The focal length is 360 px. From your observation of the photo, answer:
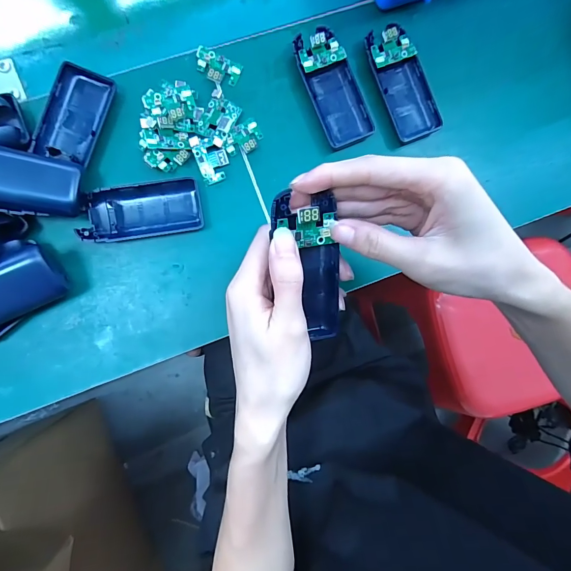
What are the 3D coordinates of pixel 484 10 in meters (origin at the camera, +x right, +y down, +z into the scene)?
(0.200, -0.277, 0.364)

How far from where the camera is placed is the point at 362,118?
1.079ft

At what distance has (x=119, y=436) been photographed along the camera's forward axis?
1.03m

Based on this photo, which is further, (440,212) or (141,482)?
(141,482)

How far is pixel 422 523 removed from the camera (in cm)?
28.5

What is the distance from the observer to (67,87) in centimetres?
30.3

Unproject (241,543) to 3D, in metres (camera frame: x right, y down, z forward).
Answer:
(-0.032, 0.190, 0.267)

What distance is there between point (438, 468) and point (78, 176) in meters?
0.40

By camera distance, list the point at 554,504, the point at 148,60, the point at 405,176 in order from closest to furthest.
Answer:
the point at 405,176
the point at 554,504
the point at 148,60

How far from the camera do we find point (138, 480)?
40.17 inches

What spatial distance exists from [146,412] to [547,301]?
1067mm

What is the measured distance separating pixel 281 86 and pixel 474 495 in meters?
0.38

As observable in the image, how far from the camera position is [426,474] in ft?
1.06

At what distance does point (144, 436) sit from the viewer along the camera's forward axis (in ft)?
3.43

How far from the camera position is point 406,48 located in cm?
32.6

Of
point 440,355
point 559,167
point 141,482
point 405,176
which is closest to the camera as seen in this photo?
point 405,176

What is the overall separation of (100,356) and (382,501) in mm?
280

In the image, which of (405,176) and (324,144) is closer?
(405,176)

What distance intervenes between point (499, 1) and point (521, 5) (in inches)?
0.98

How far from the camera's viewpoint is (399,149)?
0.34 meters

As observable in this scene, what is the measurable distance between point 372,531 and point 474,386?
42.1cm

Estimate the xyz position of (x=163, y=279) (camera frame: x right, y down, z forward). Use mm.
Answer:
(-107, -5, 319)

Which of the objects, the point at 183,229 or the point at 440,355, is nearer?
the point at 183,229
